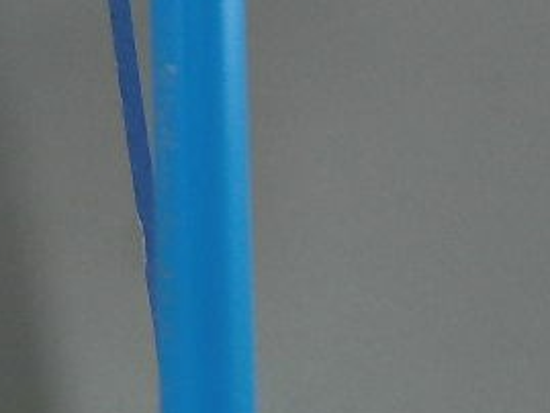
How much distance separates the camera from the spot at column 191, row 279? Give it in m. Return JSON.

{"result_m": 0.140}

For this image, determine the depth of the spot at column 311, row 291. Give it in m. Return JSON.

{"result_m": 0.446}

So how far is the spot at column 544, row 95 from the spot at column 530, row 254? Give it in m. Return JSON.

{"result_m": 0.073}

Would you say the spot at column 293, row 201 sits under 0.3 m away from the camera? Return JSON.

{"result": false}

